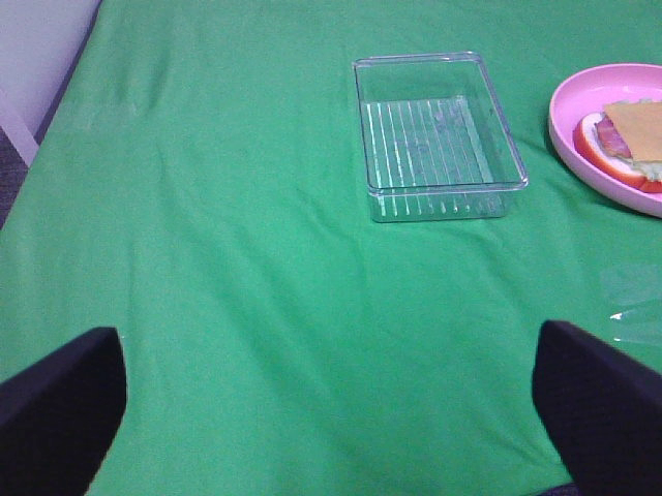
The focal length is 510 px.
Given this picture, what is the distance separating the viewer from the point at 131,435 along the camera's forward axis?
348 millimetres

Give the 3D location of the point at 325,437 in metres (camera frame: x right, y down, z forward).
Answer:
(-0.002, 0.142, 0.343)

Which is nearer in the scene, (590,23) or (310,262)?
(310,262)

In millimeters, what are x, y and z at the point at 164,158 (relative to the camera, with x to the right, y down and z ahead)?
(-165, -67, 517)

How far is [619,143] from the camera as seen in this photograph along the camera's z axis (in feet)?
1.542

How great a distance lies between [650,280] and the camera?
1.358 feet

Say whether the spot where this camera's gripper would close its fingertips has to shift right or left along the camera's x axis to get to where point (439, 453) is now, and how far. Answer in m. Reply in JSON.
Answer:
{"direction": "right", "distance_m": 0.072}

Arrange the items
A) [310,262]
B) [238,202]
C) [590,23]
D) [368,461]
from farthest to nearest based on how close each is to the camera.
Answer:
[590,23], [238,202], [310,262], [368,461]

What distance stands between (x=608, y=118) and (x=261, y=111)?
35.1 centimetres

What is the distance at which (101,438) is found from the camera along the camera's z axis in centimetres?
10.9

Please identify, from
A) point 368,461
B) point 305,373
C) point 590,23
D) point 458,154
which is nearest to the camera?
point 368,461

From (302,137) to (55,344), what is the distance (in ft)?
0.959

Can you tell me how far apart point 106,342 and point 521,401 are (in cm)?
32.0

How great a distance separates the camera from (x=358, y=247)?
0.442 meters

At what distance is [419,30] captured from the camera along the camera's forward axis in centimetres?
65.6

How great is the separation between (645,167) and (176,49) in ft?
1.748

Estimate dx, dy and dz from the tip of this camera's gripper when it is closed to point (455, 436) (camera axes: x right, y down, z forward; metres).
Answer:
(0.084, 0.109, 0.221)

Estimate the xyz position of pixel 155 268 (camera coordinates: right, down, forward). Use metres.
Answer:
(-0.146, 0.036, 0.432)

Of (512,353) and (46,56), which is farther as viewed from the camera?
(46,56)

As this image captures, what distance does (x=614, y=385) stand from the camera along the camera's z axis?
3.62 inches

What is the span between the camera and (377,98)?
22.31 inches

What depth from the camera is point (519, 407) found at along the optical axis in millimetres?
353

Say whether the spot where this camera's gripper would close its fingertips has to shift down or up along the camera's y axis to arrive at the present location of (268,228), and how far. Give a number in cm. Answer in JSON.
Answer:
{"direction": "up", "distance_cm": 2.9}

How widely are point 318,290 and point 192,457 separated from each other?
149 millimetres

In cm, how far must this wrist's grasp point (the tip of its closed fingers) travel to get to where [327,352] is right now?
26.8

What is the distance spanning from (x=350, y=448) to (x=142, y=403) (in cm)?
14.8

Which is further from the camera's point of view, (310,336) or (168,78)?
(168,78)
